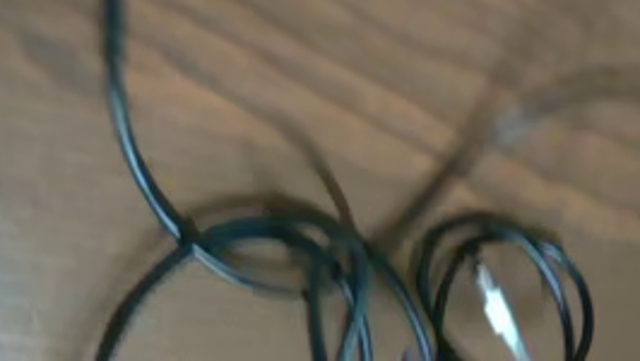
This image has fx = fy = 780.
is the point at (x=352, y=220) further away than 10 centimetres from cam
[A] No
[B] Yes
B
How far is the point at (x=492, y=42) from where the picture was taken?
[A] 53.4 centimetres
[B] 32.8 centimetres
B
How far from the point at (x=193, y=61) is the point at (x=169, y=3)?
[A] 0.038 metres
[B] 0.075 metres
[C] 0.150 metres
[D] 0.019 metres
D
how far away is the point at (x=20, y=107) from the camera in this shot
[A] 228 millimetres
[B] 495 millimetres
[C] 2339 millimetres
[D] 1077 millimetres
A
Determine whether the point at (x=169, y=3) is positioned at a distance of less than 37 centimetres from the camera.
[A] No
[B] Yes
B
